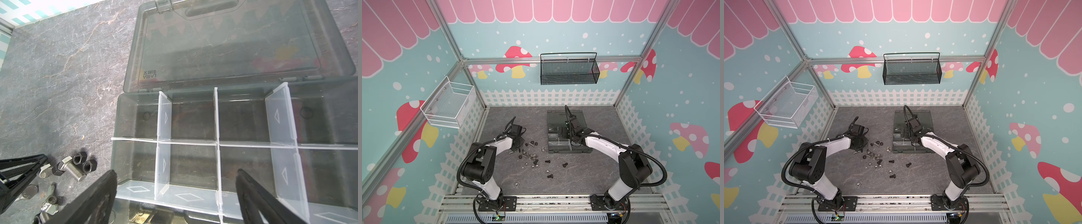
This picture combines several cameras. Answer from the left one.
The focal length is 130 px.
Question: How far away from the fingertips is the silver screw seen at (74, 170)?
Answer: 245 millimetres

Question: Advance the TCP 190 millimetres along its approach direction: would it remain short of the grey organizer box seen at (118, 120)? Write 1 for yes and 0 for no.
Answer: 0

Question: left or right to line up w/ the grey organizer box seen at (118, 120)?
Answer: Left

